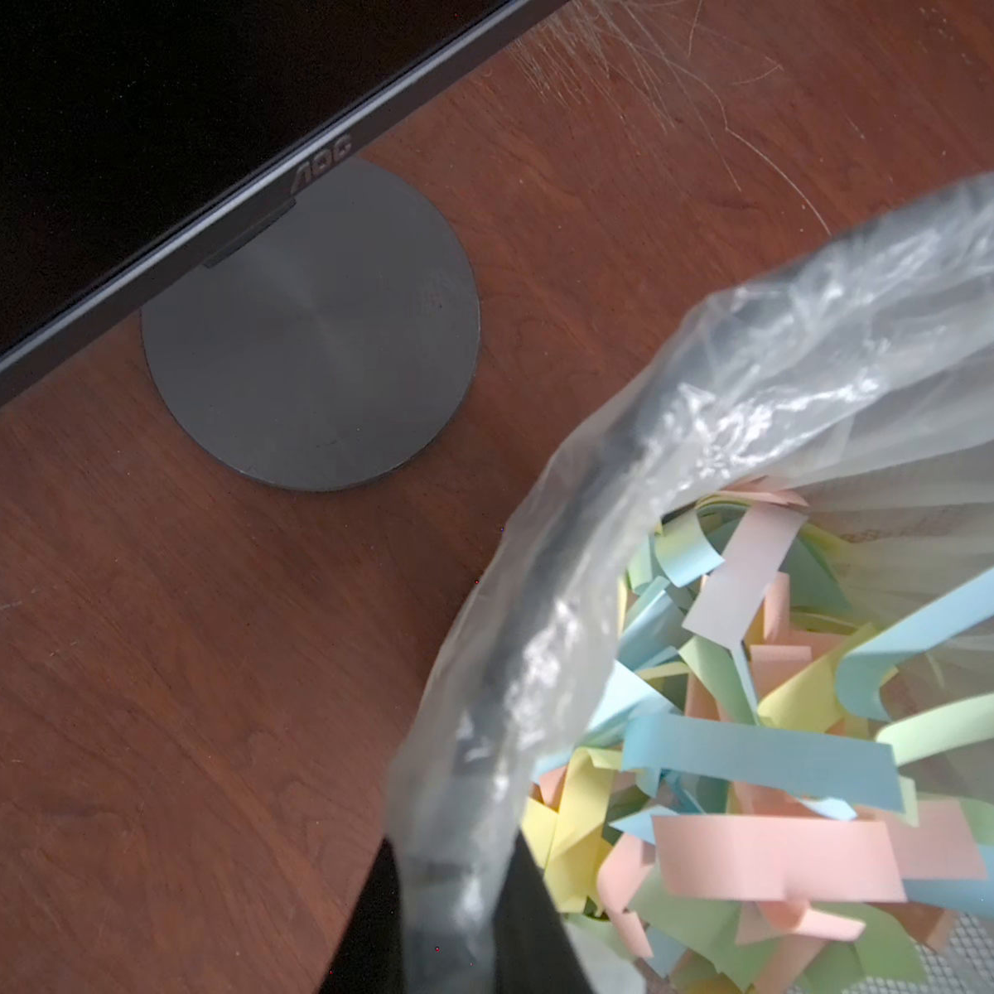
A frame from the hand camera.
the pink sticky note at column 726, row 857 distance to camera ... 15 cm
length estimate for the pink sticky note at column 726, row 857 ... 7 cm
